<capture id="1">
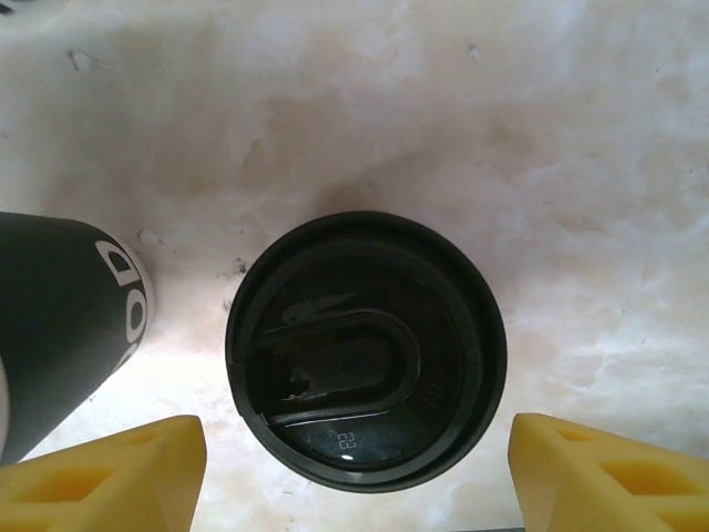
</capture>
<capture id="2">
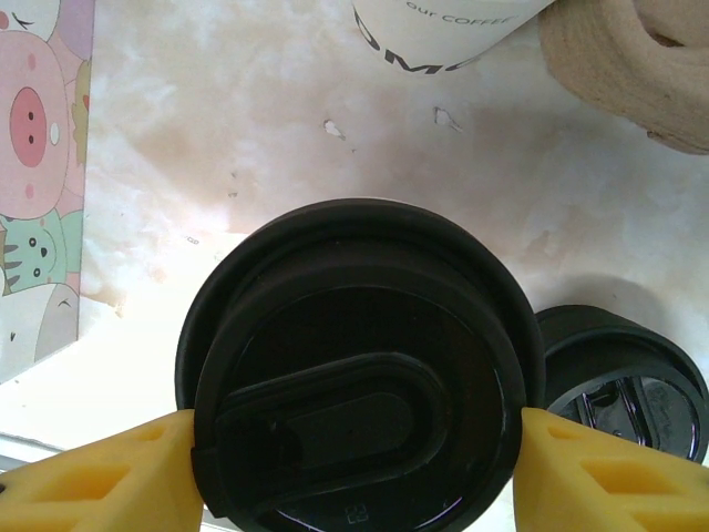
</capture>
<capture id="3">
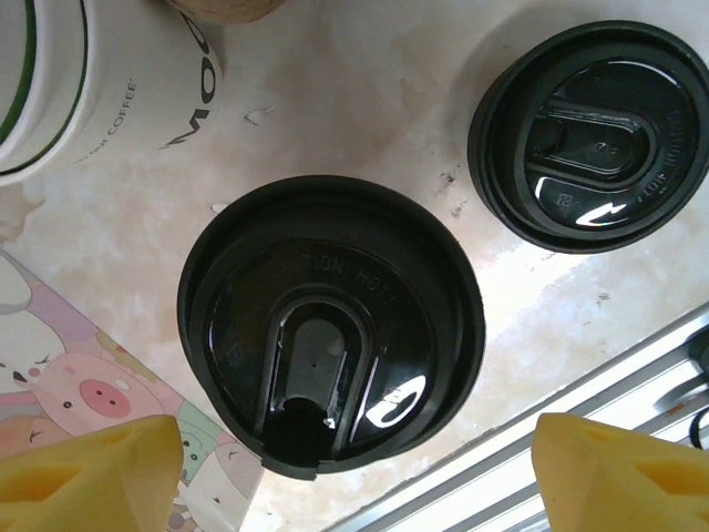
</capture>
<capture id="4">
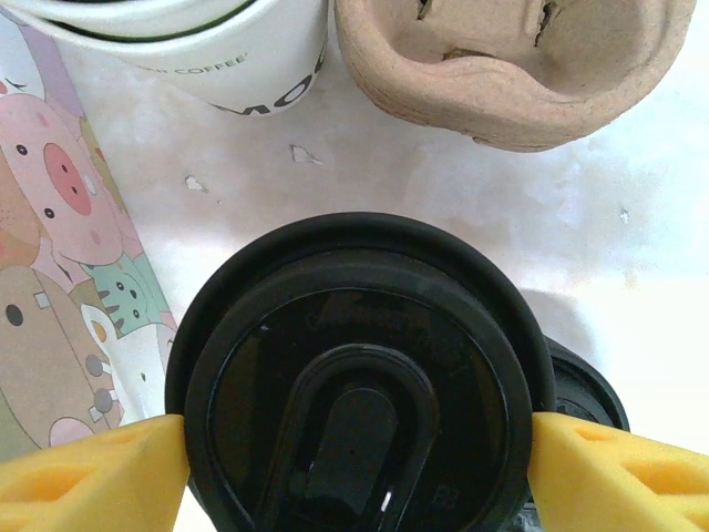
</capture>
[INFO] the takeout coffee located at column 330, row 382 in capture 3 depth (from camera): 11.3 centimetres.
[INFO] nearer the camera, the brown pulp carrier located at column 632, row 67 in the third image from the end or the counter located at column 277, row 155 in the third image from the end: The brown pulp carrier.
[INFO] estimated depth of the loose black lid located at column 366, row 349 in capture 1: 13.7 centimetres.
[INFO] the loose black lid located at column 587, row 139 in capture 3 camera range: 16.2 centimetres.
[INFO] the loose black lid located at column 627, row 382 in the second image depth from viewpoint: 17.4 centimetres.
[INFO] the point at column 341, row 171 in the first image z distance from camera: 17.5 centimetres.
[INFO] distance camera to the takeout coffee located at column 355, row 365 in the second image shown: 8.7 centimetres.
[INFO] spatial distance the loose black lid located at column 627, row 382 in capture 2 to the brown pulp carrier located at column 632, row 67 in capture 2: 11.9 centimetres.
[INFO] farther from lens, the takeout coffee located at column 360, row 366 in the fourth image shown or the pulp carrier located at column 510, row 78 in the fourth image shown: The pulp carrier.
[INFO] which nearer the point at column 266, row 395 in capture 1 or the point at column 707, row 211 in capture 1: The point at column 266, row 395 in capture 1.
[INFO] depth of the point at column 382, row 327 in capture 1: 13.6 centimetres.
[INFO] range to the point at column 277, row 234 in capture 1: 17.8 centimetres.
